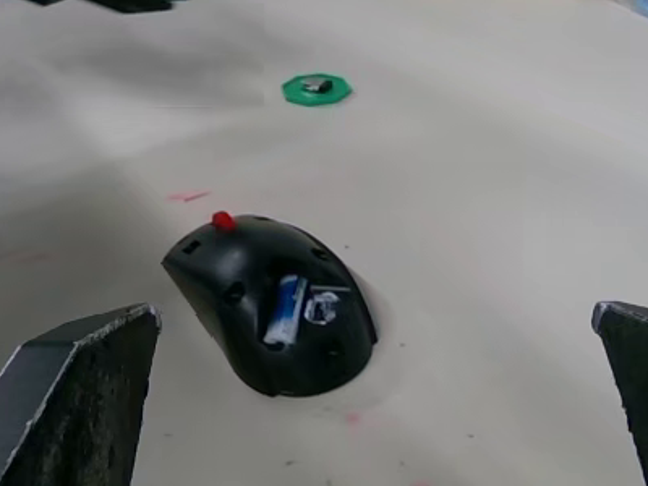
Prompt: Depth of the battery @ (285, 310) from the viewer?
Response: 23.6 cm.

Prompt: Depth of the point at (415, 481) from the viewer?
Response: 20.4 cm.

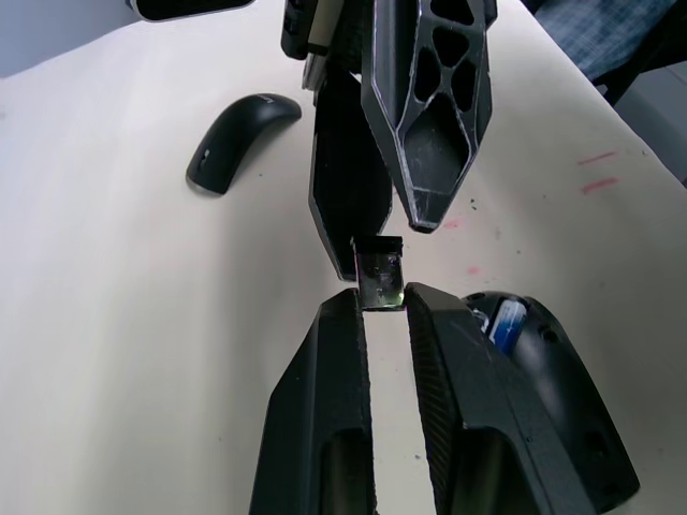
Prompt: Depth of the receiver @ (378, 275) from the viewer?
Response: 9.9 cm.

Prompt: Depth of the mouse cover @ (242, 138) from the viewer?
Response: 34.1 cm.

